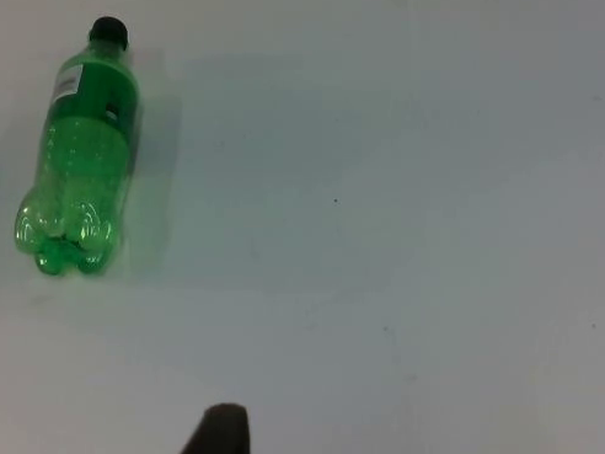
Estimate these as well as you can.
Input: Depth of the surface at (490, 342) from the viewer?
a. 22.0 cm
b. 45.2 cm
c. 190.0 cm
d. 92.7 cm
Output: b. 45.2 cm
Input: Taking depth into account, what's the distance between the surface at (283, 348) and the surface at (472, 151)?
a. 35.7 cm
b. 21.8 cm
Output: b. 21.8 cm
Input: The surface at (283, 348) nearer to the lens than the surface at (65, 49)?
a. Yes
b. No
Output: a. Yes
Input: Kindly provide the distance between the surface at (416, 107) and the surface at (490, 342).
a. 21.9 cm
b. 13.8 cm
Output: a. 21.9 cm
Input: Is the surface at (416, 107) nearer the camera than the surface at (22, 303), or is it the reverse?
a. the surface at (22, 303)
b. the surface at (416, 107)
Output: a. the surface at (22, 303)
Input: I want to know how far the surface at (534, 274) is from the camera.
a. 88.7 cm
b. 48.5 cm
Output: b. 48.5 cm
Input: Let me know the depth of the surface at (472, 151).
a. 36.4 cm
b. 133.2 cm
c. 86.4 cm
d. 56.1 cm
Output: d. 56.1 cm
